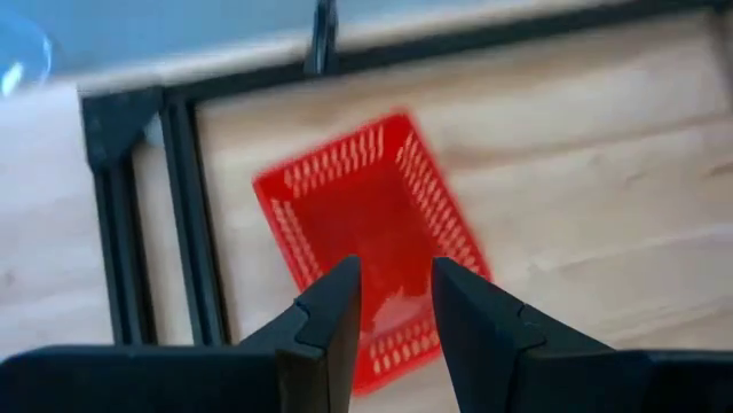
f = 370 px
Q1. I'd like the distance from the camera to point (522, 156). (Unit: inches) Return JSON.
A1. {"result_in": 11.9}

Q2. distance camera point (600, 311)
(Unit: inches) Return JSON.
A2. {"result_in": 11.4}

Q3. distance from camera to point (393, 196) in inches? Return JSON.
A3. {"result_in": 11.6}

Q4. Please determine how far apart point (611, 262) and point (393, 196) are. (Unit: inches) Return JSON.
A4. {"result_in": 7.1}

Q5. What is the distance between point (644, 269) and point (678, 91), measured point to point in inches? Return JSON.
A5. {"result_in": 6.1}

